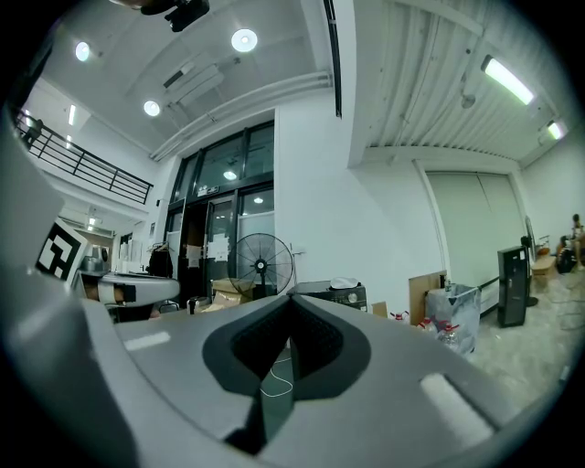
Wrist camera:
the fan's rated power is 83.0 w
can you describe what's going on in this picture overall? it's a fisheye view of a big indoor space with white walls and high ceilings, seen past a gripper in the foreground. there's a fan standing near tall dark-framed glass doors, plus some boxes and other clutter along the wall. on the left you can see an upper level with a railing.
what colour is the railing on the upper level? black
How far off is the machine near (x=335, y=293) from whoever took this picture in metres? 0.90
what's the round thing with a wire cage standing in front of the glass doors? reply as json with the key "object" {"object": "fan"}
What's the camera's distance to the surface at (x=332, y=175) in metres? 1.91
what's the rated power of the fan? 83.0 w
